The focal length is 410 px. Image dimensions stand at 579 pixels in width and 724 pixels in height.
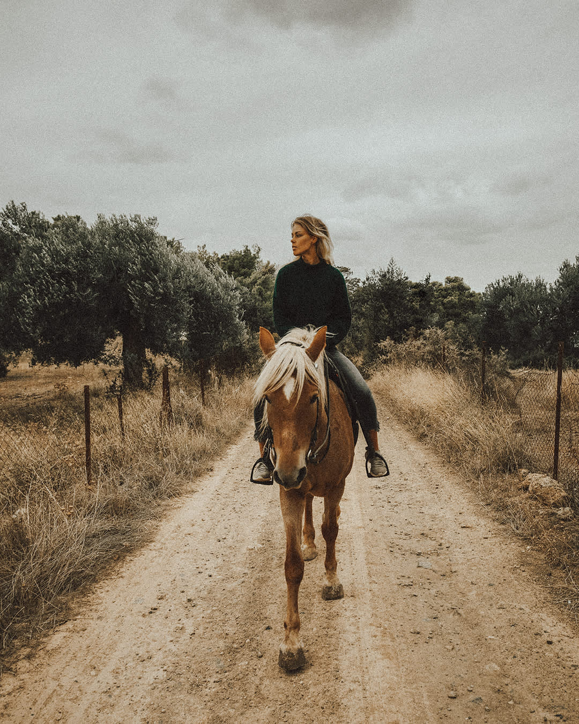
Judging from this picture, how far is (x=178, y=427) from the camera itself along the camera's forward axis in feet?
25.0

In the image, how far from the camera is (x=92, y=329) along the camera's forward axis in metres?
12.8

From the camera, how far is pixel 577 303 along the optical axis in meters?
18.9

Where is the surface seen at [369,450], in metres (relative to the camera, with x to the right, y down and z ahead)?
(0.80, 0.89, 4.12)

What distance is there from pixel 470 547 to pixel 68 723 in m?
3.58

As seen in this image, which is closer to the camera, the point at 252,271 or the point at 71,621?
the point at 71,621

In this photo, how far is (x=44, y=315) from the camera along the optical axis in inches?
472

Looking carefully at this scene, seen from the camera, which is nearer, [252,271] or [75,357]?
[75,357]

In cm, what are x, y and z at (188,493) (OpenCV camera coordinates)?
(-142, 185, 580)

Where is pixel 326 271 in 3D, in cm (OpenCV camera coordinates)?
(33, -81, 368)

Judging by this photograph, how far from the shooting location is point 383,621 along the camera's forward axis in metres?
3.08

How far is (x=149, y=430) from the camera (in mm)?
7102

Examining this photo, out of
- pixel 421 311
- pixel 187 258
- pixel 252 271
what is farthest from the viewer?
pixel 252 271

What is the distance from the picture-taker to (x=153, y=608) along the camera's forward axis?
3291 millimetres

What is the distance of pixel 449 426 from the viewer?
7781 millimetres

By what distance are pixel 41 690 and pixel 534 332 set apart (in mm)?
21770

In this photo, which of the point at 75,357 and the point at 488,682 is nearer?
the point at 488,682

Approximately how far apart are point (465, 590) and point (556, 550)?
3.40ft

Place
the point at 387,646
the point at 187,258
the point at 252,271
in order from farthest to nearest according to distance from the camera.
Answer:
the point at 252,271, the point at 187,258, the point at 387,646

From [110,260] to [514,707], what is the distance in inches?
543

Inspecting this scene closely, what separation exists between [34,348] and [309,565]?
1201 centimetres

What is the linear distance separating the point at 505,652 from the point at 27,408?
13517 mm

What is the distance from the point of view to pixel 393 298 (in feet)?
61.1
